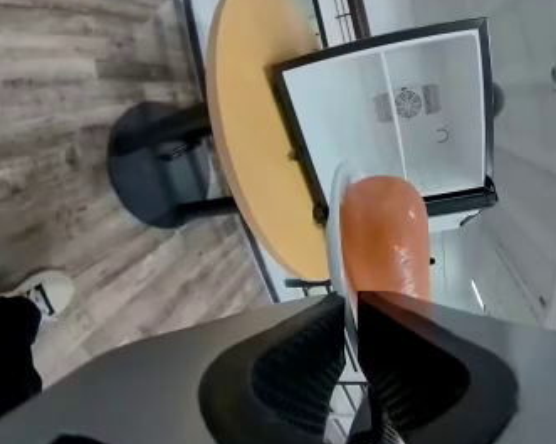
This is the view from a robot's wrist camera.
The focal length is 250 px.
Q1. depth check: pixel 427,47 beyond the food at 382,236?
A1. Yes.

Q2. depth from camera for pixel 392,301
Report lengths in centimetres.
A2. I'd estimate 9.5 cm.

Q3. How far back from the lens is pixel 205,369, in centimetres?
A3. It's 7.0 cm away.

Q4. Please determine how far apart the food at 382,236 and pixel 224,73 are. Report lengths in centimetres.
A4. They're about 40.0 cm apart.

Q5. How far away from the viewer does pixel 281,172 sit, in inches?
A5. Around 21.8 in.

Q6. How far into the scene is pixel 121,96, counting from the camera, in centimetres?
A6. Around 90.9 cm.

